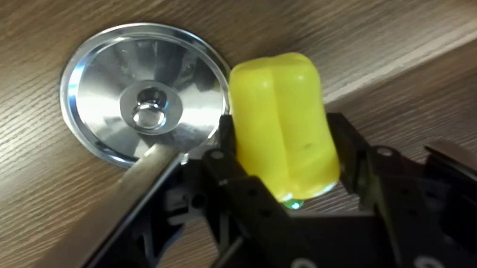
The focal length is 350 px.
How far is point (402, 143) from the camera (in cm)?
22.4
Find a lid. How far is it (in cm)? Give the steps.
Pixel: (110, 98)
Edges: (62, 113), (228, 67)
Apparent size = √((228 - 62)² + (113 - 67)²) = 172 px
Real size ≈ 9.8 cm
Distance = focal length × real size / apparent size = 350 × 9.8 / 172 = 19.9 cm
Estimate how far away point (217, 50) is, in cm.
18.6
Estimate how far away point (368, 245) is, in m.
0.09
